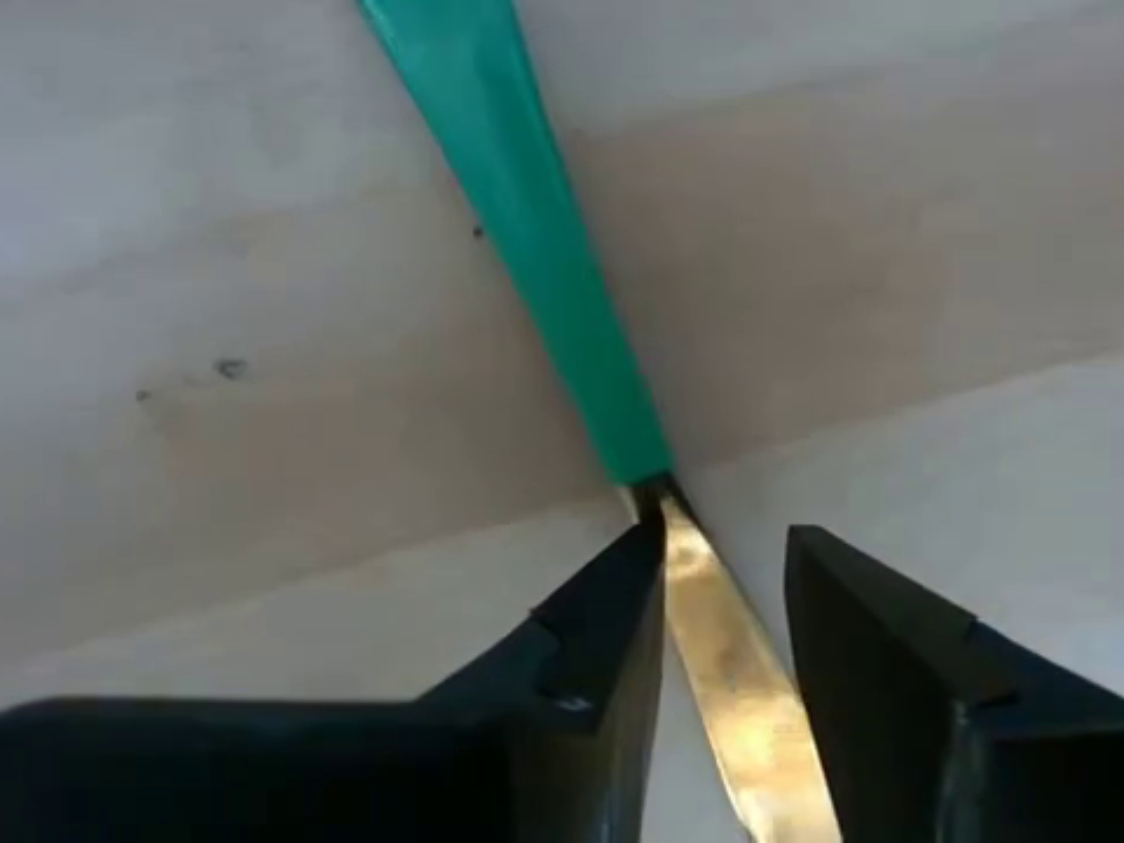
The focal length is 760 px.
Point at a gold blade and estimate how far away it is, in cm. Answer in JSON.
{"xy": [729, 680], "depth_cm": 12.1}
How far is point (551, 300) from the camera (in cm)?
10.0
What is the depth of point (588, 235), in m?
0.098
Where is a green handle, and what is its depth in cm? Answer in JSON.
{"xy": [542, 258], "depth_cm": 9.8}
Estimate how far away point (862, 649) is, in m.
0.074
